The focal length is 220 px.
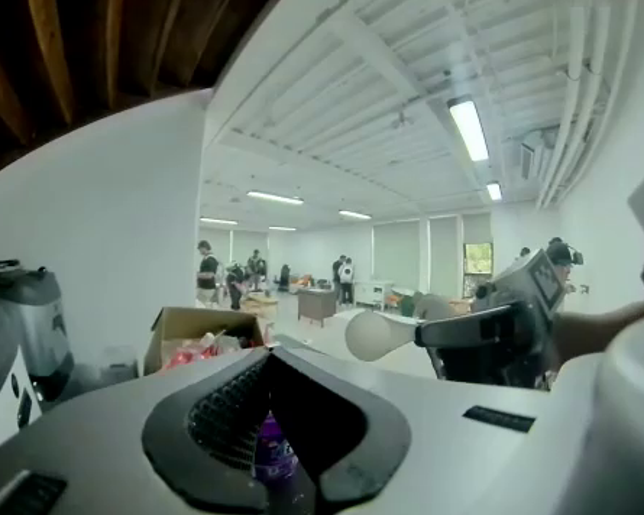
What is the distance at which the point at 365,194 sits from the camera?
4.377 meters

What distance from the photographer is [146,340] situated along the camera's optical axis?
3.590 feet

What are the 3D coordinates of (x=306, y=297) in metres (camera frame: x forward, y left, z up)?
(4.695, 0.326, -0.857)

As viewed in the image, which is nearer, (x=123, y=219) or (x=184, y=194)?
(x=123, y=219)

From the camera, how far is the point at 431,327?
0.694 ft

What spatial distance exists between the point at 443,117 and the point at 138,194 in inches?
101.08

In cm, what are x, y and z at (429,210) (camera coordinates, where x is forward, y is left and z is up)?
(492.3, -247.5, 103.0)

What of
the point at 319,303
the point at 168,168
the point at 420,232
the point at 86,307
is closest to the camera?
the point at 86,307

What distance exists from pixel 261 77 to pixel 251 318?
155.5cm

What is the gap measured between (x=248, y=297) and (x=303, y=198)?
246.9 cm

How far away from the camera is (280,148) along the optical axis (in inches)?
99.00

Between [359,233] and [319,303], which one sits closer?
[319,303]

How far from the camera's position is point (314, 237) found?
5412mm

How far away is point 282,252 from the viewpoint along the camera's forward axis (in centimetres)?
525.1

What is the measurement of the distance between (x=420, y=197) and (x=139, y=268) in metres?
4.948

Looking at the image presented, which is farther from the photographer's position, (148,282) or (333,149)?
(333,149)

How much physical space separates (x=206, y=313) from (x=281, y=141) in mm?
2206

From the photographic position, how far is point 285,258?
17.200 feet

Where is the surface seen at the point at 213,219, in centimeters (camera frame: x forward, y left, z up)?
(397.9, 216.2, 76.9)

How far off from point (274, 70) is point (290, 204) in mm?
3464

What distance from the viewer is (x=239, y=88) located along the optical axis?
1.198 meters

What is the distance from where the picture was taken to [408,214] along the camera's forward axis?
5.155 m

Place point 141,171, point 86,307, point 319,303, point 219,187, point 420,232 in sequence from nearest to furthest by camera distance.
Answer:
point 86,307
point 141,171
point 219,187
point 319,303
point 420,232
